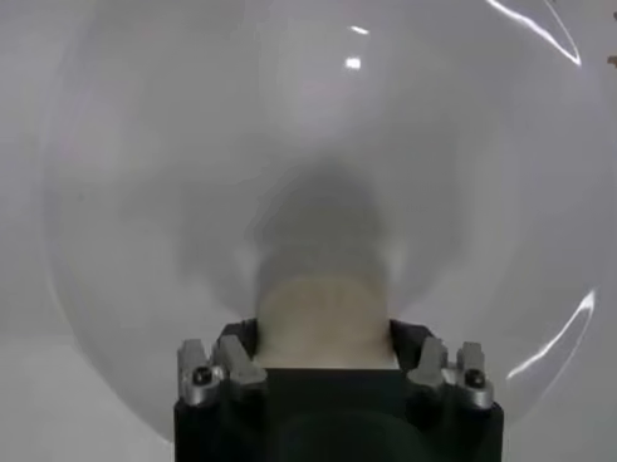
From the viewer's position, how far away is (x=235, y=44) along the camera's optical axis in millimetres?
238

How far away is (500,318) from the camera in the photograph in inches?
9.88

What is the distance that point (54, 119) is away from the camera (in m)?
0.215

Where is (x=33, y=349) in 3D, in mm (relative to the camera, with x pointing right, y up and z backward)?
(-152, -66, -227)

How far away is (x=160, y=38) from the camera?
8.99 inches

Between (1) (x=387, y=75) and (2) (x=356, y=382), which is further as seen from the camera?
(1) (x=387, y=75)

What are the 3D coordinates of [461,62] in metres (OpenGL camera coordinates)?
(0.092, 0.101, -0.250)

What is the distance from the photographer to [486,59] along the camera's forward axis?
0.817 ft

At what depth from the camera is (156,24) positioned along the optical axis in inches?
8.93

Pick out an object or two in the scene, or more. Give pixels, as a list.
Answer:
- baozi (323, 314)

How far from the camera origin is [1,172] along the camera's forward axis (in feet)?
0.747

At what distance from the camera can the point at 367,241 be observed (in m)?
0.246

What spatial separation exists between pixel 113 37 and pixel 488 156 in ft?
0.727

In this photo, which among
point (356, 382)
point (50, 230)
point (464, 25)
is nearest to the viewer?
point (356, 382)

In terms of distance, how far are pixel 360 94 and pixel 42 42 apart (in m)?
0.183

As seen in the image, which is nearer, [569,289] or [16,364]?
[16,364]

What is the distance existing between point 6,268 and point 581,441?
0.354 metres

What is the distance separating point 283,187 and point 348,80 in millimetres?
74
